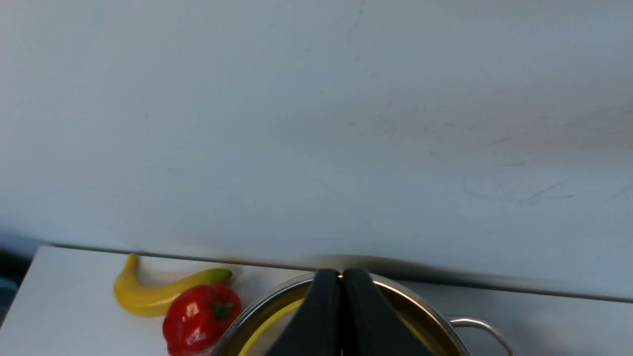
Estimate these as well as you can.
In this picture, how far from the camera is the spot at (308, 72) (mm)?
The distance between the lens and the spot at (308, 72) is 220mm.
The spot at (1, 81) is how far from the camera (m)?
The spot at (1, 81) has a depth from the camera of 0.279m.
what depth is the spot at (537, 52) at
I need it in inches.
Measured from the camera, the spot at (537, 52) is 7.2in away.
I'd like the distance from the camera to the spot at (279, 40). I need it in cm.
The spot at (279, 40) appears at a camera distance of 20.5cm.
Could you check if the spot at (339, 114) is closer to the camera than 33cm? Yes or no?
Yes
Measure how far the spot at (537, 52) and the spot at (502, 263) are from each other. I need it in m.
distance from the spot at (537, 52) to the spot at (502, 263) is roughly 0.238m
